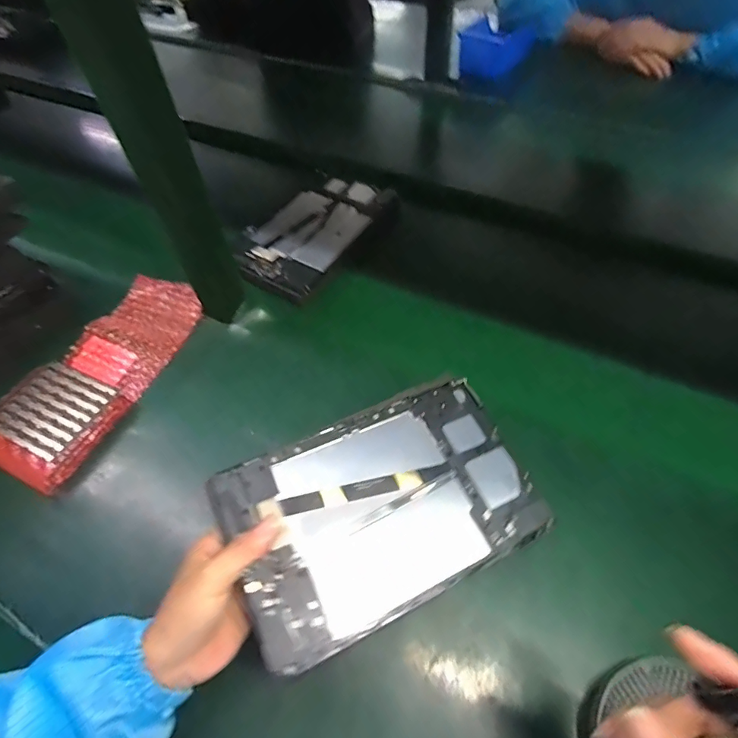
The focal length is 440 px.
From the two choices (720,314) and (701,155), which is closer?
(720,314)

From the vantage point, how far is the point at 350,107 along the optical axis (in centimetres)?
100.1

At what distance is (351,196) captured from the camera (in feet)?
2.182

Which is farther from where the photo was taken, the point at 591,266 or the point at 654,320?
the point at 591,266

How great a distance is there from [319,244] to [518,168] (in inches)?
21.39

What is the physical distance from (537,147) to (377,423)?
79.4cm

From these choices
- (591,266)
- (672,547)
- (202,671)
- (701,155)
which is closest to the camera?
(202,671)

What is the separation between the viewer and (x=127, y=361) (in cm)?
51.6

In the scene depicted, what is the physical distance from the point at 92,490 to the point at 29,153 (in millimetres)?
777

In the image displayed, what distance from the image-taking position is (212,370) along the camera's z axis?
51.1 cm

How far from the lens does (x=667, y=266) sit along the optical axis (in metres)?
0.568

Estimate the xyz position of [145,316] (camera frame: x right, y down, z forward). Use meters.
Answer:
(-0.282, -0.066, 0.560)

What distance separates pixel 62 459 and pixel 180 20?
119.5 centimetres

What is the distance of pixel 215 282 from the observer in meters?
0.740

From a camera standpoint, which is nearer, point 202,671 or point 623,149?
point 202,671

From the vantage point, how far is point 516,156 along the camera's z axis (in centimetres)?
90.7

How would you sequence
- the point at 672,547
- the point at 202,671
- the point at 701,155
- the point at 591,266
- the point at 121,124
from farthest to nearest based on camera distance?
the point at 701,155, the point at 591,266, the point at 121,124, the point at 672,547, the point at 202,671

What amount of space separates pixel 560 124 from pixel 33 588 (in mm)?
1088

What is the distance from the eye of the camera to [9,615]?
1.244ft

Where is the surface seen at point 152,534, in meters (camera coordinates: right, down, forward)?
(-0.209, 0.161, 0.431)

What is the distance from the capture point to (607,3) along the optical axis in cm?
92.5

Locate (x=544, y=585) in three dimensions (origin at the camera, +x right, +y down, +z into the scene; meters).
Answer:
(0.152, 0.188, 0.387)

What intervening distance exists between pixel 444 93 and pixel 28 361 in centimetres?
85.8
